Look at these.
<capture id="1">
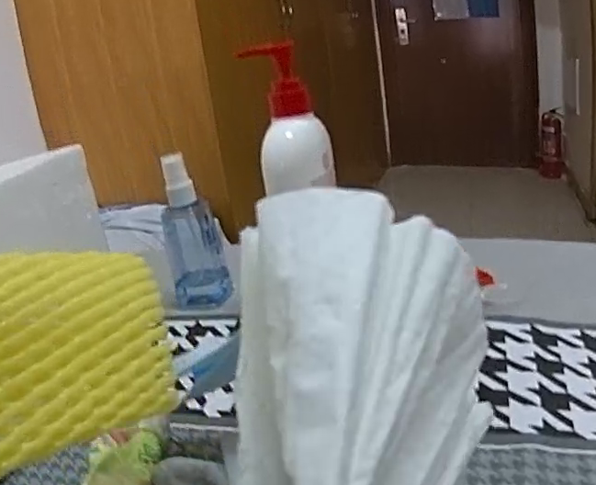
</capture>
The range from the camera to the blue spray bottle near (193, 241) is forty-five centimetres.
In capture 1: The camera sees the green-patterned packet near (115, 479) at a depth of twenty-three centimetres.
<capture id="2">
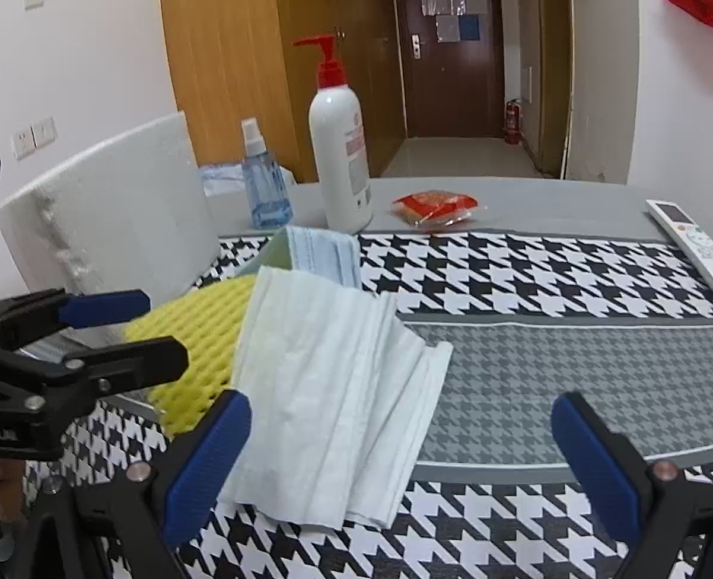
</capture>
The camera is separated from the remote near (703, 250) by twenty-two centimetres.
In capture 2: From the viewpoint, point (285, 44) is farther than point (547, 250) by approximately eighty-seven centimetres.
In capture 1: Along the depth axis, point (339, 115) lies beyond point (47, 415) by two hundred fifty-seven centimetres.
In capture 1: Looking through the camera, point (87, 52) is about one hundred fifty centimetres away.
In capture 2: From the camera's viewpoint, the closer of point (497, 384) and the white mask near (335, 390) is the white mask near (335, 390).
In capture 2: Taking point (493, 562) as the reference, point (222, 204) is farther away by forty centimetres.
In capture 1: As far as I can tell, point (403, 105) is three hundred seventy-six centimetres from the camera.
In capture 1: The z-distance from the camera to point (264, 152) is thirty-eight centimetres.
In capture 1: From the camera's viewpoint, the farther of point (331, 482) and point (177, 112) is point (177, 112).
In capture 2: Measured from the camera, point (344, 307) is eighteen centimetres away.
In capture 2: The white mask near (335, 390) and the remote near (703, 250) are thirty-five centimetres apart.
